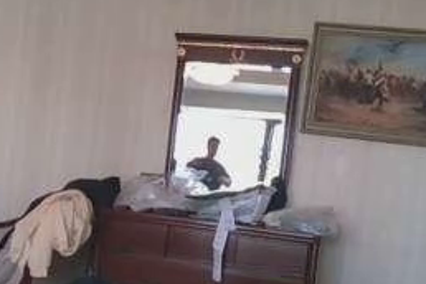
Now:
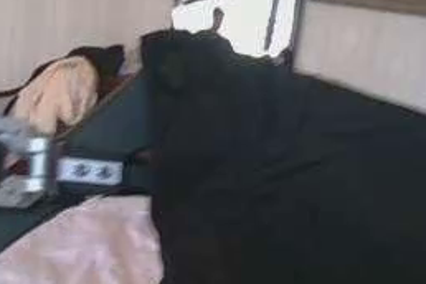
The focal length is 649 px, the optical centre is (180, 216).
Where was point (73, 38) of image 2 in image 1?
[70, 171]
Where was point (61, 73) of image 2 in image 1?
[57, 205]
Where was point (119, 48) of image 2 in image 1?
[115, 180]
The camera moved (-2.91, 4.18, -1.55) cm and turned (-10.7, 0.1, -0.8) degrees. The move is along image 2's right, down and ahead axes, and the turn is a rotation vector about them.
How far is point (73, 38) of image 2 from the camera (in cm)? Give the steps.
Match in image 1: (70, 171)
Lens distortion: small
With the camera's turn undone = (70, 171) rotated by (10.7, -0.1, 0.8) degrees = (67, 44)
Disparity in x = 67 − 73 = -6 px, too small to triangulate
Depth by eye ≈ 391.3 cm
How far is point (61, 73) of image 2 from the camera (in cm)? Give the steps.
Match in image 1: (57, 205)
Lens distortion: small
With the camera's turn undone = (57, 205) rotated by (10.7, -0.1, 0.8) degrees = (54, 80)
Disparity in x = 54 − 61 = -7 px, too small to triangulate
Depth by eye ≈ 319.7 cm
